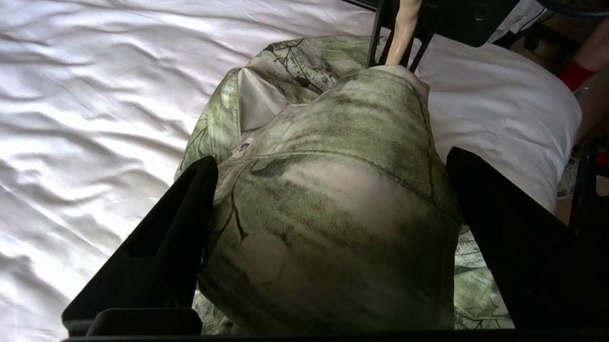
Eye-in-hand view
depth at the point at (146, 89)	36 centimetres.
the point at (146, 89) to the point at (471, 130) straight line	41 centimetres.
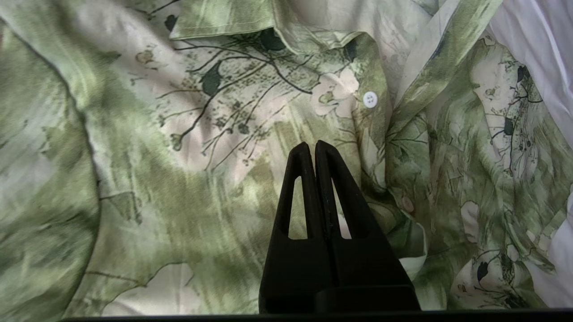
depth at the white button at (370, 98)	22 centimetres.
the point at (532, 76) to the white button at (370, 98) straight line	30 centimetres.
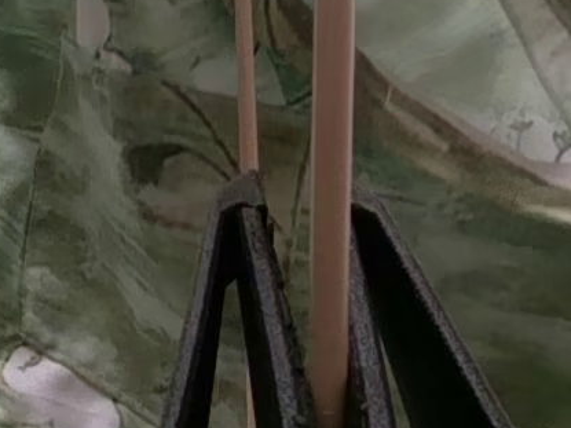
depth at the point at (105, 171)	29 centimetres.
the point at (106, 395) to the point at (80, 420) straight line	1 centimetre.
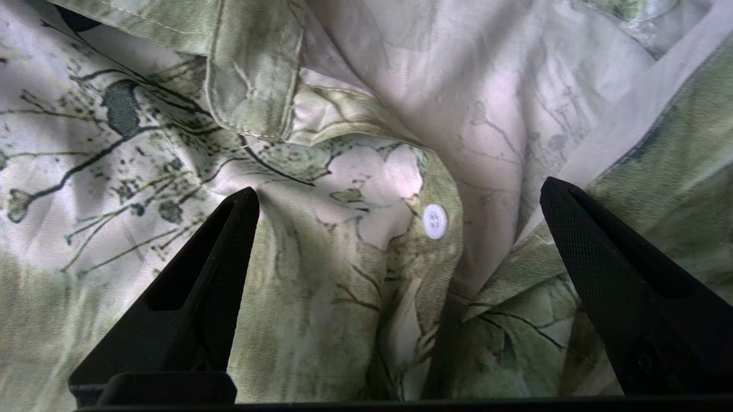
depth at the small white button at (434, 221)	12 centimetres.
the small white button at (434, 221) to the point at (437, 389) straight line	7 centimetres.
